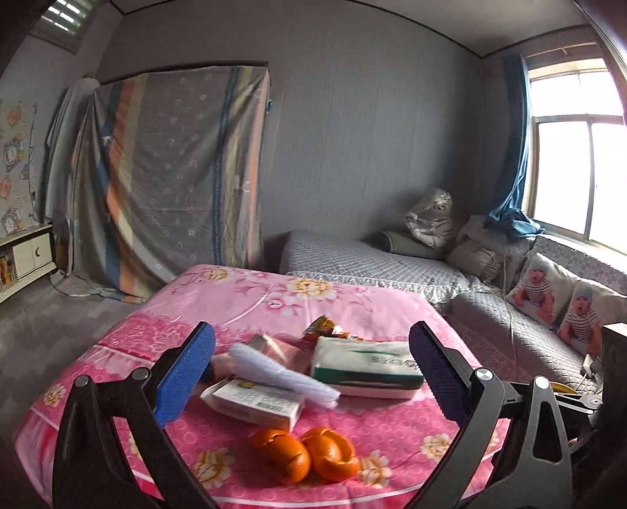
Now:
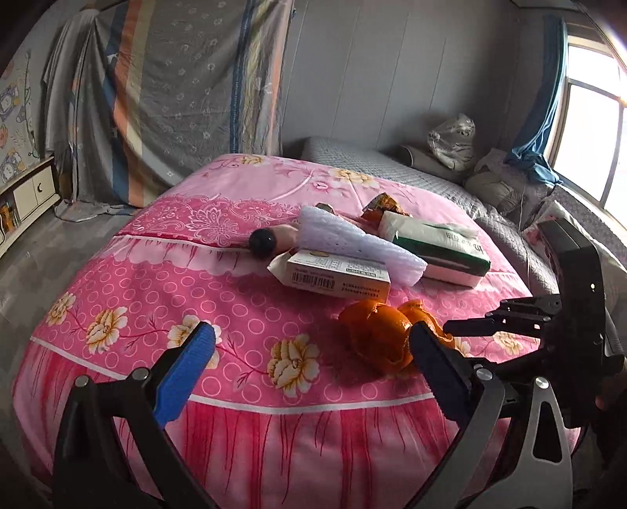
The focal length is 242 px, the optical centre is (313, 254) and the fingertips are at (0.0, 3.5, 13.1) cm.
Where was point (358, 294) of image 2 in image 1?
[268, 422]
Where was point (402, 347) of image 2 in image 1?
[294, 469]
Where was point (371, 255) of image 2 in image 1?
[287, 388]
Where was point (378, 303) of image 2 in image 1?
[278, 433]
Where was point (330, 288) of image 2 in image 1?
[246, 416]
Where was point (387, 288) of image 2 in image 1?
[291, 419]
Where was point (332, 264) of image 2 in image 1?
[249, 397]
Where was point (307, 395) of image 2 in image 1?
[219, 489]
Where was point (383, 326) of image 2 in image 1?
[275, 452]
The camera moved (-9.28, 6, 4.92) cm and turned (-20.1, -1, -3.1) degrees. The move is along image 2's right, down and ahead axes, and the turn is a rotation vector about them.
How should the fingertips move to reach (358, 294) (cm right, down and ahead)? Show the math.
In image 1: (268, 422)
Lens distortion: too large to triangulate
Depth ≈ 20.9 cm
Right of the camera = (x - centre x) × depth / focal length = (358 - 313) × 20.9 / 242 = 3.9 cm
Down from the camera = (y - centre y) × depth / focal length = (294 - 254) × 20.9 / 242 = 3.5 cm
From the fingertips = (right, down, depth) - fingertips = (3.9, 3.5, 20.9) - (0.0, 3.5, 13.1) = (3.9, 0.0, 7.8) cm
Between the fingers? no
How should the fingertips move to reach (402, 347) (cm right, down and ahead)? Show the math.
In image 1: (294, 469)
Lens distortion: too large to triangulate
Depth ≈ 15.8 cm
Right of the camera ≈ 6.5 cm
Down from the camera ≈ 6.8 cm
From the fingertips = (right, down, depth) - fingertips = (6.5, 6.8, 15.8) - (0.0, 3.5, 13.1) = (6.5, 3.3, 2.7) cm
Between the fingers? no
